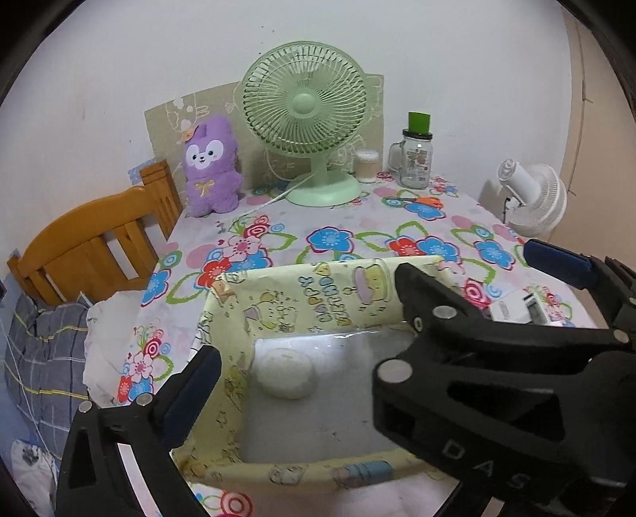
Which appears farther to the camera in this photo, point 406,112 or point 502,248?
point 406,112

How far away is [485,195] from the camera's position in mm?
755

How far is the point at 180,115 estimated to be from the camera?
0.41 metres

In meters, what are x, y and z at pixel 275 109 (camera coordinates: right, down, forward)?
(-0.071, -0.267, 0.315)

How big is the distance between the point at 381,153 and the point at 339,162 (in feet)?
0.40

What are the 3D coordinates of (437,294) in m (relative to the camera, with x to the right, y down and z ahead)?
(0.041, 0.006, 0.078)

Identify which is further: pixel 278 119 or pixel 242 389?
pixel 278 119

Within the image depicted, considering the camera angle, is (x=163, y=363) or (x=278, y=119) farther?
(x=278, y=119)

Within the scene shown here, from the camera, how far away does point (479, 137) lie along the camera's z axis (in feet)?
1.94

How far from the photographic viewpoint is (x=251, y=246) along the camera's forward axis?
0.39 m

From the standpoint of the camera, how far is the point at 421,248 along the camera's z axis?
0.36 metres

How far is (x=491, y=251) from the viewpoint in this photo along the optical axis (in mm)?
349

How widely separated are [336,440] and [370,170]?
56.2 cm

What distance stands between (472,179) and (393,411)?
3.030 feet

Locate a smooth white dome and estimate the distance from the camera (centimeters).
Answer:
(284, 371), 19.8 centimeters

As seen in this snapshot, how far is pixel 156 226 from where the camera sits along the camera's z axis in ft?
1.85

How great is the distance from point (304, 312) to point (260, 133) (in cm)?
32.9

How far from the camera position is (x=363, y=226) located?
0.42m
